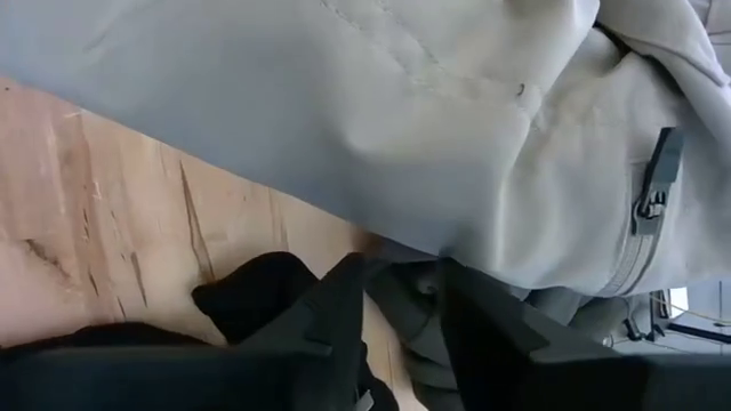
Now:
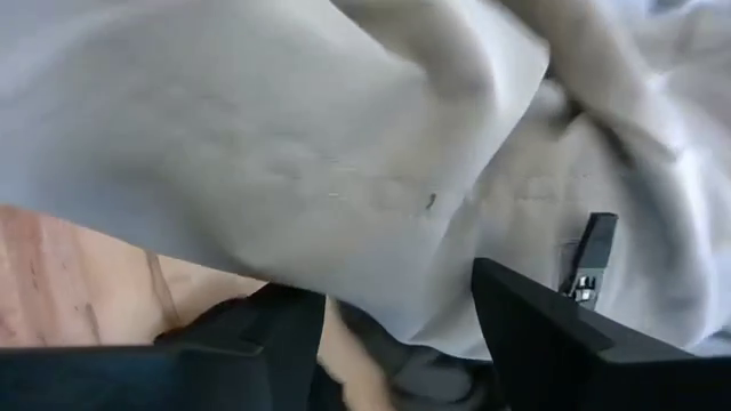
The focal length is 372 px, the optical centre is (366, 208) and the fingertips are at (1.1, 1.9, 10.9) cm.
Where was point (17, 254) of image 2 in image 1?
[72, 199]
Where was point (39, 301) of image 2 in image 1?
[90, 248]
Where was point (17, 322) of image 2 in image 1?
[72, 266]
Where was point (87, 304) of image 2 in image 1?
[132, 253]
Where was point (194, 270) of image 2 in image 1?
[232, 227]
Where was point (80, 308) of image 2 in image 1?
[126, 257]
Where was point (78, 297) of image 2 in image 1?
[124, 245]
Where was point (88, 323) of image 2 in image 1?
[133, 271]
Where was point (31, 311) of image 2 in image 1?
[83, 257]
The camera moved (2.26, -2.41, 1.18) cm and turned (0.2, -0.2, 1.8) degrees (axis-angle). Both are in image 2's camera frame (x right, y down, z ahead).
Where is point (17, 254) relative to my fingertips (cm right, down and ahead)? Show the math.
Same point in image 1: (72, 199)
Lens distortion: small
Without the rotation = (72, 199) rotated by (-0.2, 0.2, -1.8) degrees = (74, 210)
Shift in x = 74 − 17 = 57 px
Pixels from centre = 74 − 366 = -292 px
Depth = (focal length × move right − pixels from centre × move ahead) / shift = (372 × 2.26 − (-292) × 1.18) / 57 = (840.72 − (-344.56)) / 57 = 1185.28 / 57 = 20.8 cm
Right of the camera ≈ -19.8 cm
Down from the camera ≈ 2.6 cm
Offset = (right, down, depth) − fingertips = (-19.8, 2.6, 20.8) − (1.1, 1.9, 10.9) = (-20.9, 0.7, 9.9) cm
Would closing now pinch that exact spot? no
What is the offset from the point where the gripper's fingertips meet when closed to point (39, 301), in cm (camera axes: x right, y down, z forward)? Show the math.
Same point in image 1: (90, 248)
Lens distortion: small
Without the rotation = (90, 248) rotated by (-0.2, 0.2, -1.8) degrees = (93, 258)
Shift in x = 93 − 39 = 54 px
Pixels from centre = 93 − 366 = -273 px
Depth = (focal length × move right − pixels from centre × move ahead) / shift = (372 × 2.26 − (-273) × 1.18) / 54 = (840.72 − (-322.14)) / 54 = 1162.86 / 54 = 21.5 cm
Right of the camera ≈ -19.2 cm
Down from the camera ≈ 5.5 cm
Offset = (right, down, depth) − fingertips = (-19.2, 5.5, 21.5) − (1.1, 1.9, 10.9) = (-20.3, 3.6, 10.6) cm
Would closing now pinch that exact spot? no
